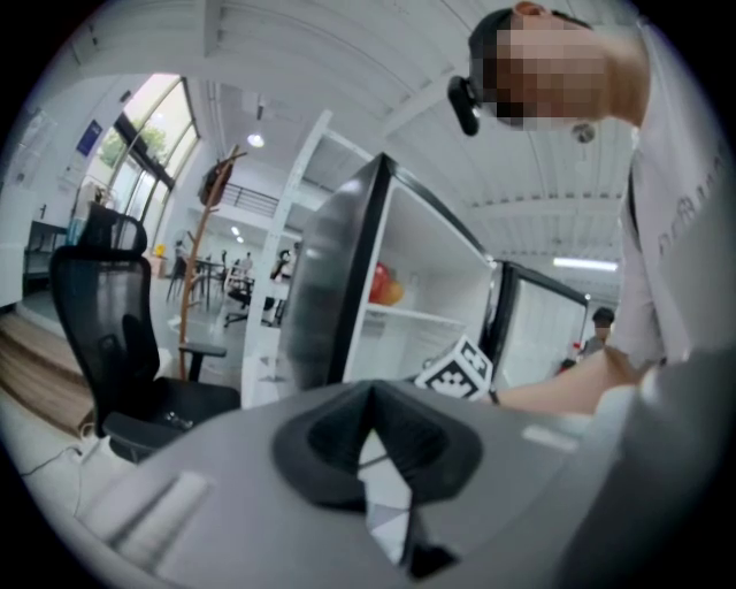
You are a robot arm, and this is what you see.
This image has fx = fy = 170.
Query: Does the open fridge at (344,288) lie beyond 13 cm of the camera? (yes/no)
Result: Yes.
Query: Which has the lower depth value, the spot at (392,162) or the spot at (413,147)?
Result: the spot at (392,162)
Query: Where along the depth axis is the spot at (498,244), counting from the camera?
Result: The camera is 324.5 cm from the spot at (498,244).
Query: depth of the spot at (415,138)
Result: Roughly 151.0 cm.
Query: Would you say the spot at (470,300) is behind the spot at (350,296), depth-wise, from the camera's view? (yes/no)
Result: Yes.
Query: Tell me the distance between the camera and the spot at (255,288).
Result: Approximately 61.2 cm.
